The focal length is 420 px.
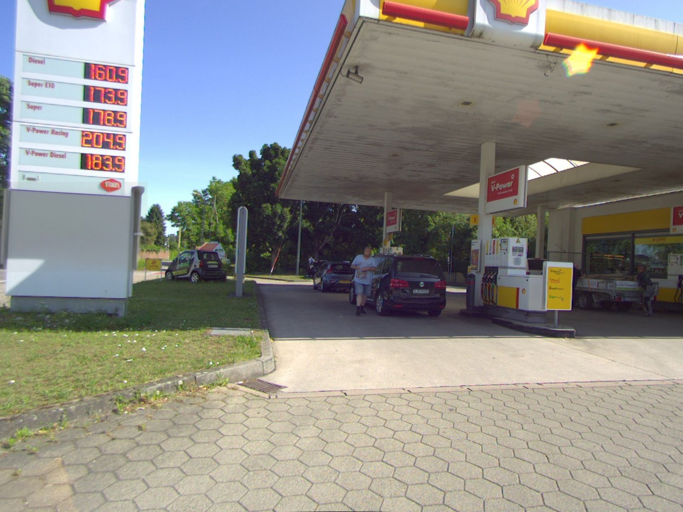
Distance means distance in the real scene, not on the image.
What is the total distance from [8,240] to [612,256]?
962 inches

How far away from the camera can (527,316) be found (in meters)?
9.58

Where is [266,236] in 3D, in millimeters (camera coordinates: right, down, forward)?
(-7004, -1769, 39238)

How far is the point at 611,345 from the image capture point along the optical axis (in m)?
7.73

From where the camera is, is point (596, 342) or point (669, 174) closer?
point (596, 342)

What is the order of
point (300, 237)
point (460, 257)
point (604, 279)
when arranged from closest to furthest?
point (604, 279)
point (460, 257)
point (300, 237)

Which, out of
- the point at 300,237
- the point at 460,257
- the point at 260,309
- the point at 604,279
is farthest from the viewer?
the point at 300,237

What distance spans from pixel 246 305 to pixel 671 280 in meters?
15.1

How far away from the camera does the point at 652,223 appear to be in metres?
17.4

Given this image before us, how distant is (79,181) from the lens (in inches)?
306

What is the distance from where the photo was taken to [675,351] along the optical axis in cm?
732

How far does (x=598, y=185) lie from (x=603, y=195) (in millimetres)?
2601

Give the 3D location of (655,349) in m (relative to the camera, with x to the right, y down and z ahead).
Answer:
(5.72, 1.64, 7.63)

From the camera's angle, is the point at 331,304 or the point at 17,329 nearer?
the point at 17,329

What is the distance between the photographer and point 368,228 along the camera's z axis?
40.5 metres

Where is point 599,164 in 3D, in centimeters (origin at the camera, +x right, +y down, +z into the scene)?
(961, -325, 1558)

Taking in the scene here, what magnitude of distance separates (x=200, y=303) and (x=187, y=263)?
9.24 metres

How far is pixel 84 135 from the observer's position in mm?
7824

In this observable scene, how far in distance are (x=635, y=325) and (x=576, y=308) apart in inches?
147

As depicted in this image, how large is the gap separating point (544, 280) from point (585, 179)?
9.92 metres

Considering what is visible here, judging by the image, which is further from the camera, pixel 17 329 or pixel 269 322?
pixel 269 322

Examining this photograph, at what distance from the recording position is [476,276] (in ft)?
39.1

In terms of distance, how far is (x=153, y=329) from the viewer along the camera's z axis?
22.8ft
